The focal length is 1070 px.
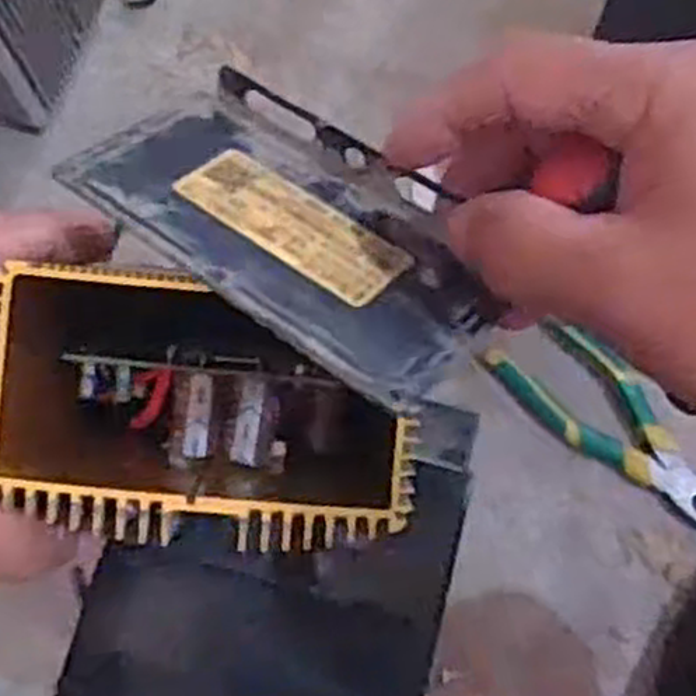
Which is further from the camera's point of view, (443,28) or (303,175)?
(443,28)

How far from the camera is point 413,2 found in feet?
2.616

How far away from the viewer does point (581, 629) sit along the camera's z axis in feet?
2.449

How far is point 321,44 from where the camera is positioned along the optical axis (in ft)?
2.614

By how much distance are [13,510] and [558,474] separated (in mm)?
527

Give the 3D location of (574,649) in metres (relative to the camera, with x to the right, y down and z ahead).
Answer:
(0.149, 0.196, 0.743)

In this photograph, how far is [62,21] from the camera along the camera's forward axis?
2.363 ft

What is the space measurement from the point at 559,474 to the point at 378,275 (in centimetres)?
50.8

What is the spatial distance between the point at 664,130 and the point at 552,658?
0.561 meters

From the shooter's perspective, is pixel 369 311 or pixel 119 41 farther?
pixel 119 41

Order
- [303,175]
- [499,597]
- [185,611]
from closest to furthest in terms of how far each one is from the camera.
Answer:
[303,175]
[185,611]
[499,597]

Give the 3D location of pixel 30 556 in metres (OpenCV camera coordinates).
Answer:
(-0.086, 0.056, 0.295)

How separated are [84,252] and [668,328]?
0.166 m

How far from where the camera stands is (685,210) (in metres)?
0.240

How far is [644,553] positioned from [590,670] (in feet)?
0.277

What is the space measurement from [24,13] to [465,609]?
0.485 meters

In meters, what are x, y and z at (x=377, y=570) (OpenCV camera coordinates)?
(0.012, 0.096, 0.481)

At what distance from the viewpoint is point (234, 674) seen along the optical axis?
47.3 centimetres

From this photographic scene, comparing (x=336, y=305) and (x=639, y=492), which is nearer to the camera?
(x=336, y=305)

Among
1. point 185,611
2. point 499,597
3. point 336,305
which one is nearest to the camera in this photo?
point 336,305

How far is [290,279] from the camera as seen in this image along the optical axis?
0.278 meters

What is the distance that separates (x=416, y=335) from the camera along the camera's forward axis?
274 millimetres

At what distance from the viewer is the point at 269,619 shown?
1.557 ft
